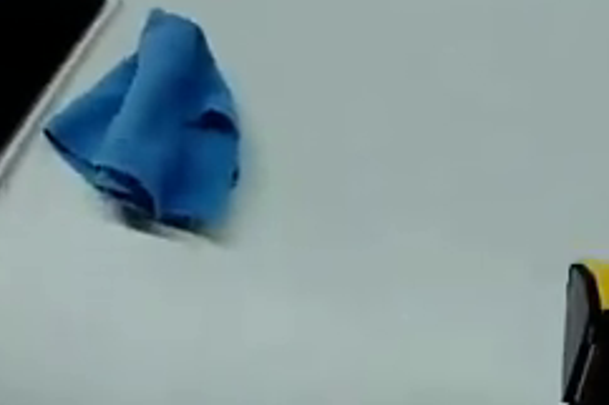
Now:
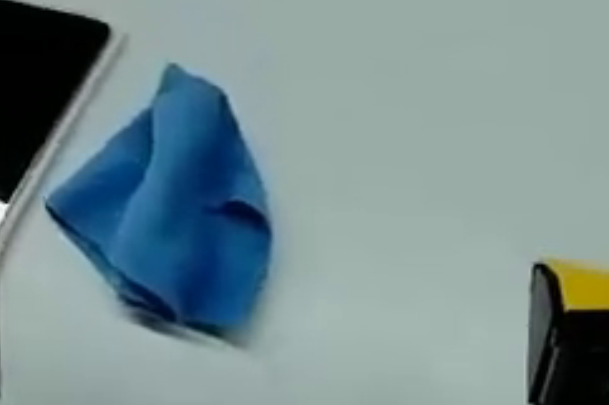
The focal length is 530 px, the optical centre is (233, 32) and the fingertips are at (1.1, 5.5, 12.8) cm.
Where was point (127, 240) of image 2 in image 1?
[113, 139]
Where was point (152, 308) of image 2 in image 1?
[133, 197]
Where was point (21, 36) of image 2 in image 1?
[26, 9]
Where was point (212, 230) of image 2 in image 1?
[188, 137]
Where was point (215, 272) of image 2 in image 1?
[188, 170]
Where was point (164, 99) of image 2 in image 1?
[149, 35]
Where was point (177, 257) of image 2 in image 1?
[156, 153]
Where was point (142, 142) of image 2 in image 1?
[128, 73]
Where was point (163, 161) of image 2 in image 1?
[145, 82]
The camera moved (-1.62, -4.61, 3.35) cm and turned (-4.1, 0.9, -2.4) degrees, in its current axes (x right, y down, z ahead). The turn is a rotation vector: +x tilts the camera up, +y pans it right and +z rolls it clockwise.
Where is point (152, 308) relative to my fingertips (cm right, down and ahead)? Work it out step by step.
In image 1: (133, 197)
Lens distortion: too large to triangulate
Depth by eye ~ 16.8 cm
Right of the camera ~ -2.9 cm
Down from the camera ~ 9.8 cm
Offset = (right, down, depth) - fingertips = (-2.9, 9.8, 16.8) - (1.1, 5.5, 12.8) = (-4.0, 4.3, 4.0) cm
Is that point where the fingertips would close? no
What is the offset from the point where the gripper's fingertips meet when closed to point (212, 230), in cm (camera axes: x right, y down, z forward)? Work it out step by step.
In image 1: (188, 137)
Lens distortion: small
Without the rotation = (188, 137) rotated by (4.1, -0.9, 2.4) degrees = (177, 96)
Parallax in y = 96 - 230 = -134 px
Pixels from centre = 96 - 32 = 64 px
Depth = (focal length * move down - pixels from centre * move ahead) / parallax = (530 * (-4.61) - 64 * 3.35) / (-134) = (-2443.3 - 214.4) / (-134) = -2657.7 / (-134) = 19.8 cm
Right of the camera ~ -0.8 cm
Down from the camera ~ 7.8 cm
Offset = (right, down, depth) - fingertips = (-0.8, 7.8, 19.8) - (1.1, 5.5, 12.8) = (-1.9, 2.3, 7.0) cm
Is that point where the fingertips would close? no
